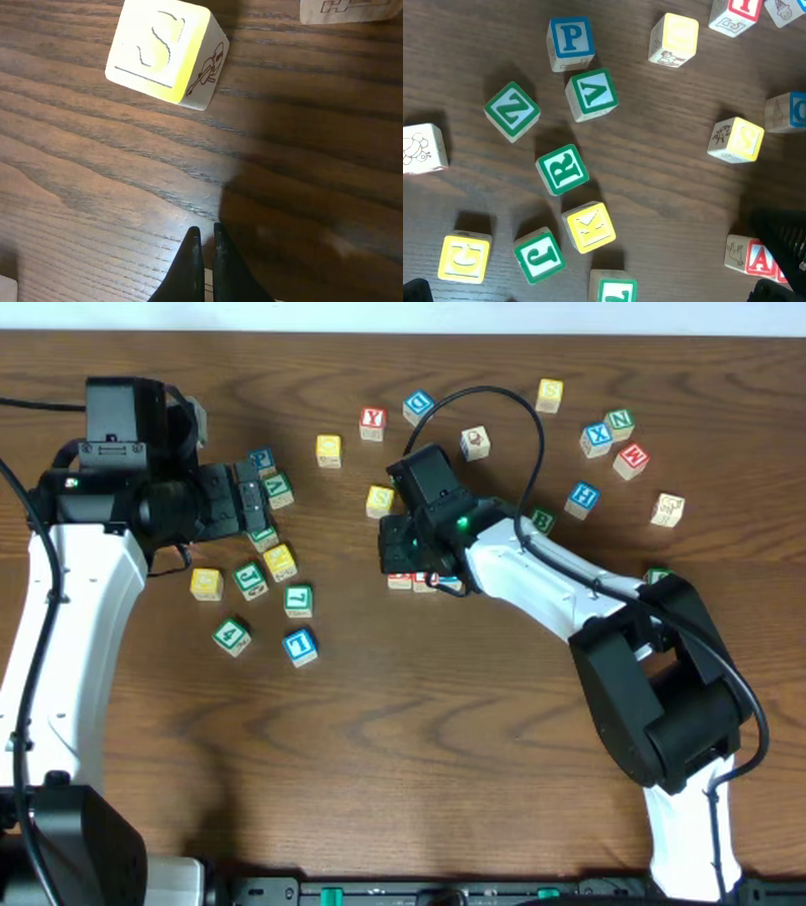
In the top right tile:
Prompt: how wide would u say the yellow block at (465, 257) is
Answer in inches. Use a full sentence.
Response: The yellow block at (465, 257) measures 1.3 in across.

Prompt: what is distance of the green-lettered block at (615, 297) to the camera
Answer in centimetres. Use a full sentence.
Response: From where the picture was taken, the green-lettered block at (615, 297) is about 24.7 cm away.

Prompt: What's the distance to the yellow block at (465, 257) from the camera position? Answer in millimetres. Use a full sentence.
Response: From where the picture was taken, the yellow block at (465, 257) is about 224 mm away.

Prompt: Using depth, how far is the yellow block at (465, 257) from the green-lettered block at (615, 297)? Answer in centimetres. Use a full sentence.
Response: The real-world distance between the yellow block at (465, 257) and the green-lettered block at (615, 297) is approximately 11.2 cm.

